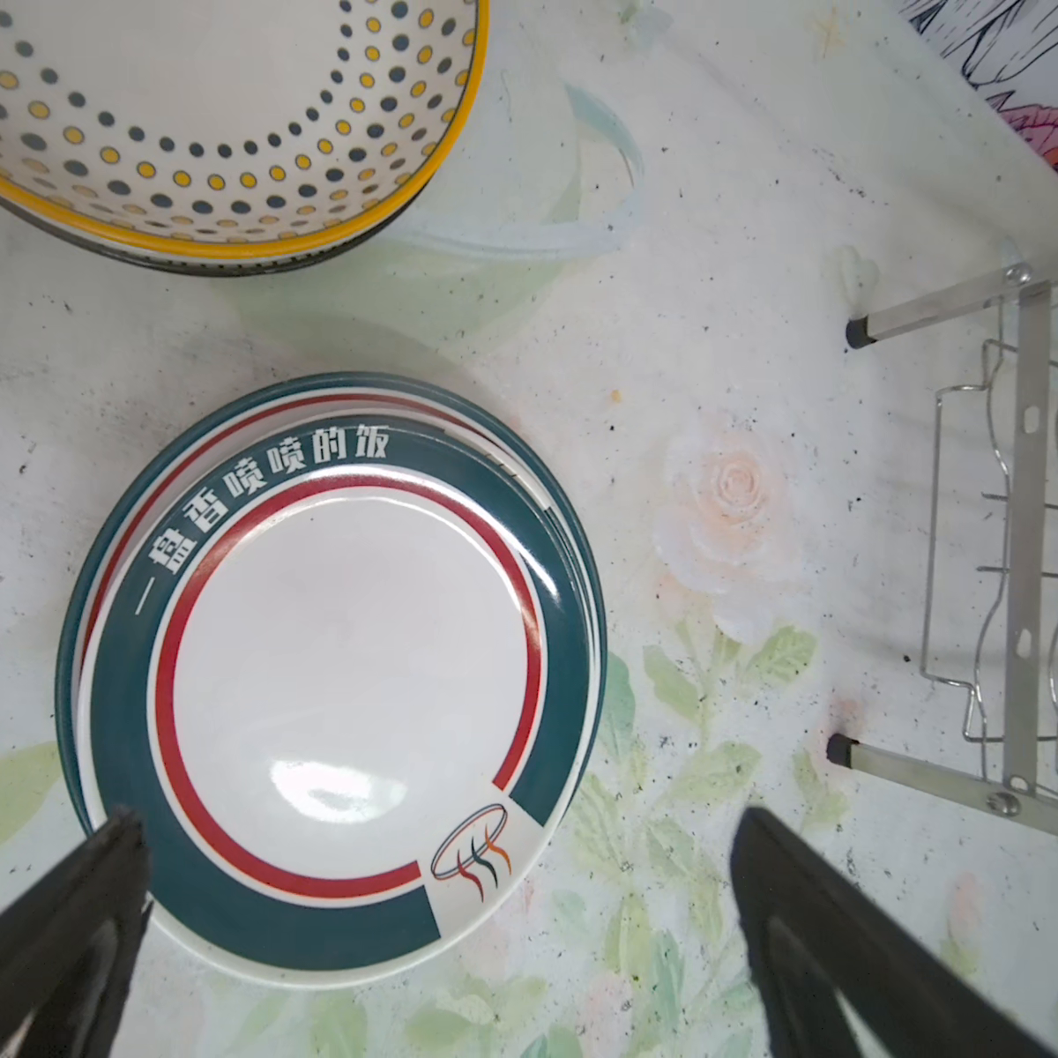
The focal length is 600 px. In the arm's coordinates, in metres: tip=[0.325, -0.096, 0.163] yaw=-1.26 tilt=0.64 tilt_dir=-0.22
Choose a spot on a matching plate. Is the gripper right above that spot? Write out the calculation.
Matching plate: at (333, 641)
Where the gripper would land: (308, 680)
Error right in the image ≈ 0.010 m
Error up in the image ≈ 0.014 m
Image right, in the arm's axes = (cos(yaw), sin(yaw)) = (cos(-1.26), sin(-1.26)) = (0.306, -0.952)
Image up, in the arm's axes = (-sin(yaw), cos(yaw)) = (0.952, 0.306)
Move = error right × image right + error up × image up = 0.010 × (0.306, -0.952) + 0.014 × (0.952, 0.306) = (0.016, -0.005) m
Target = tip + move = (0.325, -0.096) + (0.016, -0.005) = (0.341, -0.101) m
Length of the move = √(0.016² + (-0.005)²) = 0.017 m
Lined up (within 0.02 m)? 0.017 < 0.02, so yes
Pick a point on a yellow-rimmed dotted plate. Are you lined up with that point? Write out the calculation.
Yellow-rimmed dotted plate: at (210, 134)
Where the gripper would land: (308, 680)
Error right in the image ≈ -0.038 m
Error up in the image ≈ 0.177 m
Image right, in the arm's axes = (cos(yaw), sin(yaw)) = (cos(-1.26), sin(-1.26)) = (0.306, -0.952)
Image up, in the arm's axes = (-sin(yaw), cos(yaw)) = (0.952, 0.306)
Move = error right × image right + error up × image up = -0.038 × (0.306, -0.952) + 0.177 × (0.952, 0.306) = (0.157, 0.090) m
Target = tip + move = (0.325, -0.096) + (0.157, 0.090) = (0.482, -0.006) m
Length of the move = √(0.157² + 0.090²) = 0.181 m
Lined up (within 0.02 m)? 0.181 ≥ 0.02, so no
